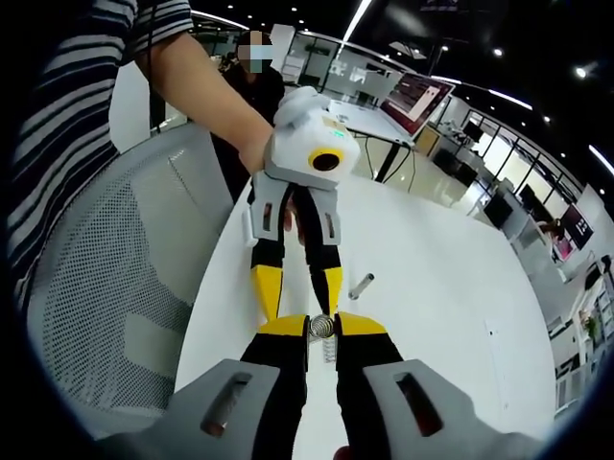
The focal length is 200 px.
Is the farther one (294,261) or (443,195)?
(443,195)

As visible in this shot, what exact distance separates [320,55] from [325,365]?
18.002 ft

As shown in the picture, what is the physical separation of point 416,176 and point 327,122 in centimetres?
356.2

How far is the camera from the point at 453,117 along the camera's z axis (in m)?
4.055

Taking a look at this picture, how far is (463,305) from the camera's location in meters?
0.336

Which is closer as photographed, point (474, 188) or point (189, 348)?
point (189, 348)

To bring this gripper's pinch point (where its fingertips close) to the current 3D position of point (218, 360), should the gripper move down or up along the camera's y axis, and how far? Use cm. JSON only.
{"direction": "down", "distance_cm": 9.2}

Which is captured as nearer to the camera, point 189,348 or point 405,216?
point 189,348

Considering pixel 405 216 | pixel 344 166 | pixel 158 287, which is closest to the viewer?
pixel 344 166

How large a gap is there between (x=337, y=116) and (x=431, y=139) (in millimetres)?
4779

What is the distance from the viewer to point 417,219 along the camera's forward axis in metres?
0.522

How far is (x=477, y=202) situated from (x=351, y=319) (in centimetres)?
500.8

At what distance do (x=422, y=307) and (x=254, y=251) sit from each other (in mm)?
312

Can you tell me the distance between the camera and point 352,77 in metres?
3.945

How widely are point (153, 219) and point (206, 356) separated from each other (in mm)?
176

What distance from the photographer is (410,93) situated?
0.564 meters

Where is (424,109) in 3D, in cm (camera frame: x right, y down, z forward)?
(34.0, -36.9, 48.8)

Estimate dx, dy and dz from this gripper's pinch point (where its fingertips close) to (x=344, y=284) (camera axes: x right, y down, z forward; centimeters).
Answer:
(4.2, 2.6, 18.3)

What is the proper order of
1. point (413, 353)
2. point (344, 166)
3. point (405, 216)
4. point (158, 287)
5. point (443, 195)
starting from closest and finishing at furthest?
point (344, 166), point (158, 287), point (413, 353), point (405, 216), point (443, 195)

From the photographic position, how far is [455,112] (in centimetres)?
396.0

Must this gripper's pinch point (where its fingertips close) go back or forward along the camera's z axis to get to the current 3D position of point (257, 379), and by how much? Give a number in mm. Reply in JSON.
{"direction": "back", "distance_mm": 77}

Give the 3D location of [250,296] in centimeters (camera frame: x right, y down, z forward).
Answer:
(-8.6, 9.2, 25.3)

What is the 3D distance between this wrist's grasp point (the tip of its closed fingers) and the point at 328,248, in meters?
0.075

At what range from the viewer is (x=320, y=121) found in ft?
0.466

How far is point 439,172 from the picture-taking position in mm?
4013

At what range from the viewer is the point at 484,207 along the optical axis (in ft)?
10.823

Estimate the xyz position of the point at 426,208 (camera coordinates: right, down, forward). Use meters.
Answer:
(0.363, -0.064, 0.594)
